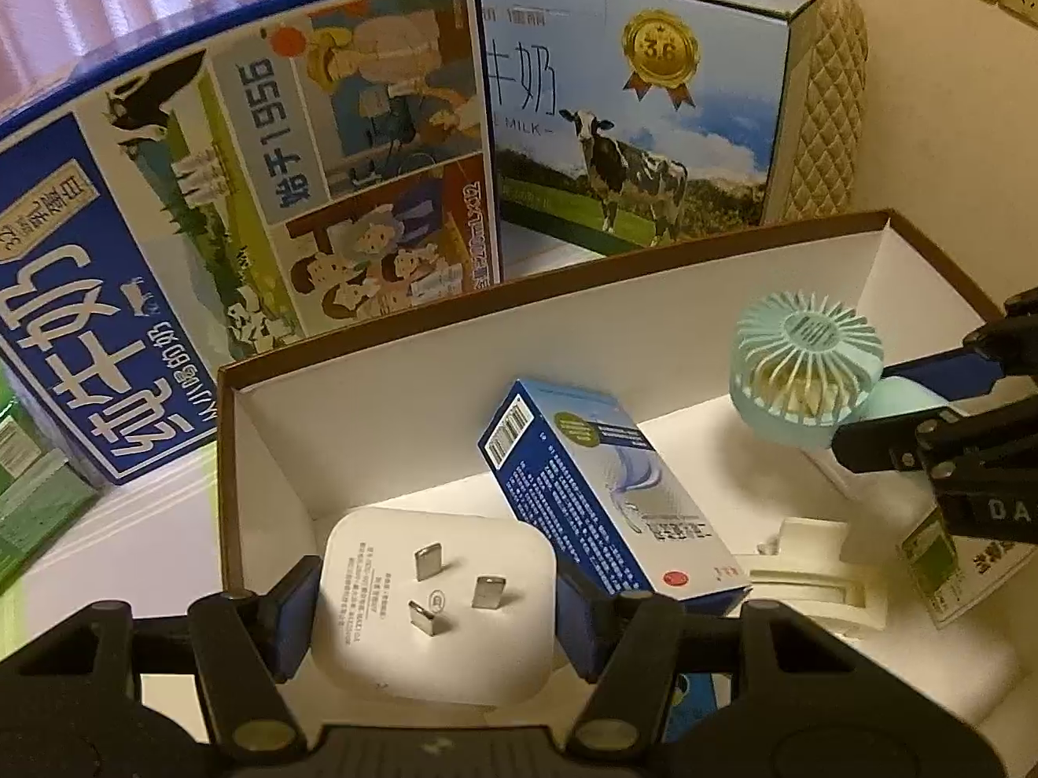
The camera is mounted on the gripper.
Question: What's the white plug adapter at (374, 647)'s width, in millimeters?
Answer: It's about 55 mm across.

